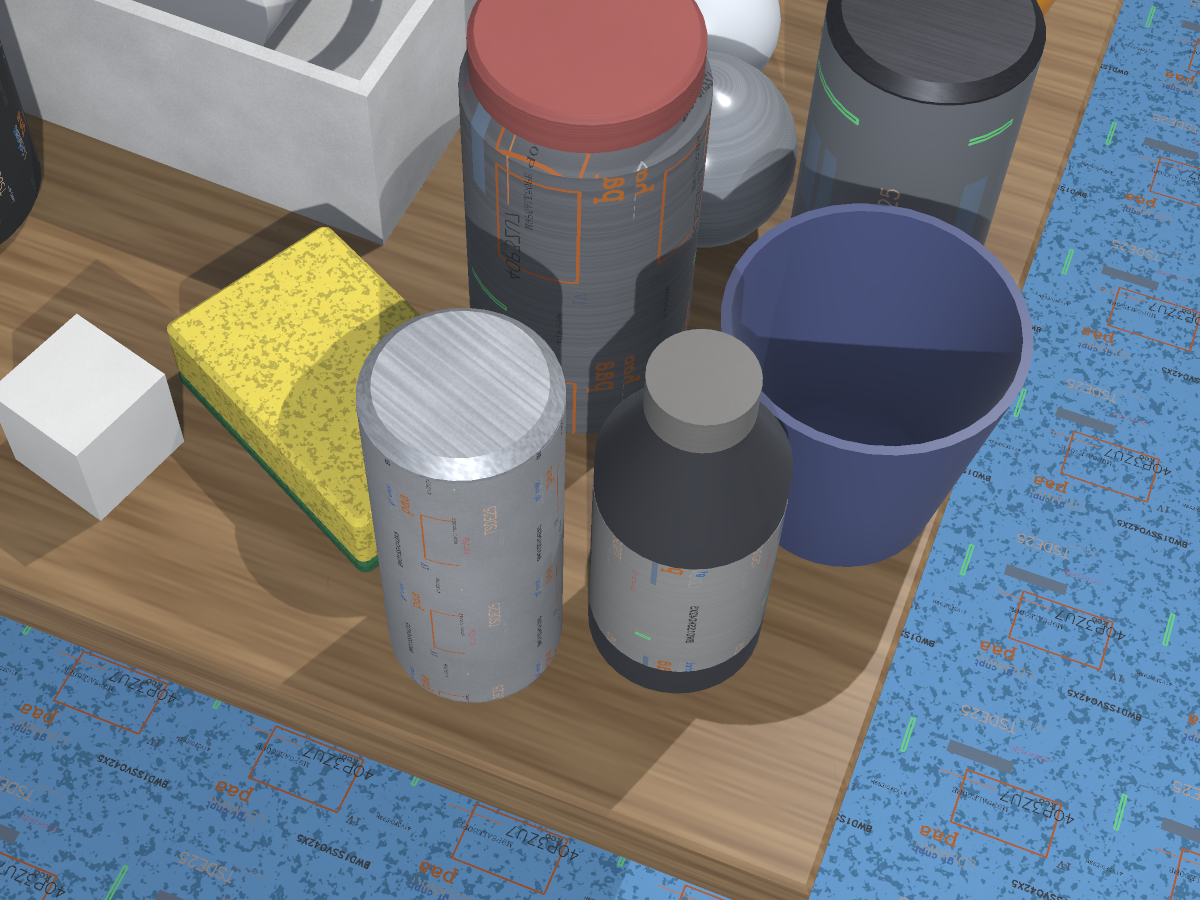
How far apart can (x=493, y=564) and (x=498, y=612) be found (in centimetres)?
2.8

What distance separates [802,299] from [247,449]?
0.18 meters

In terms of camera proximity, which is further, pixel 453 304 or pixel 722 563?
pixel 453 304

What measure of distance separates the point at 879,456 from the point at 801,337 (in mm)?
90

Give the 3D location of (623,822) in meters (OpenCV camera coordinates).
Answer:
(0.007, 0.109, 0.564)

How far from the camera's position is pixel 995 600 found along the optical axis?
62.76 inches

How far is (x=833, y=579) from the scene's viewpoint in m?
0.61

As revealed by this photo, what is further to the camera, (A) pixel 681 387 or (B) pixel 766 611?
(B) pixel 766 611

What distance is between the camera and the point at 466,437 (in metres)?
0.47

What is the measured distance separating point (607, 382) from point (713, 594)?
0.323 feet

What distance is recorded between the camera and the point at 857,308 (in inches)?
23.90

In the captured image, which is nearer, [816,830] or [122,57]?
[816,830]

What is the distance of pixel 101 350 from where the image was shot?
1.975 ft

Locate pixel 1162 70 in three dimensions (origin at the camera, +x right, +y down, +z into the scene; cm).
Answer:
(56.3, -38.0, 192.6)

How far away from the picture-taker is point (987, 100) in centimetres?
56.2

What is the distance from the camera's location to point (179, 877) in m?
1.45

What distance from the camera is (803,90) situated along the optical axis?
0.72 meters
